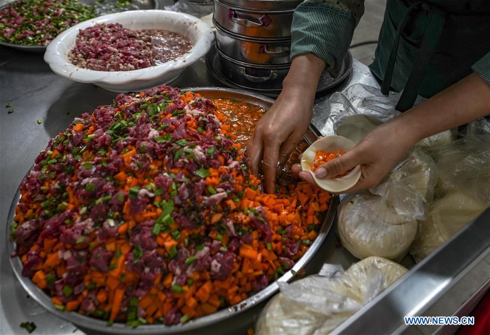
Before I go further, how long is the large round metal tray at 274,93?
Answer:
Roughly 29.7 cm
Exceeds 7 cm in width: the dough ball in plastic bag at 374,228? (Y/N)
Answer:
Y
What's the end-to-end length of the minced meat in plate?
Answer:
Roughly 25.8 cm
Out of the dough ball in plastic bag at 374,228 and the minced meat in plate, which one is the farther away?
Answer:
The minced meat in plate
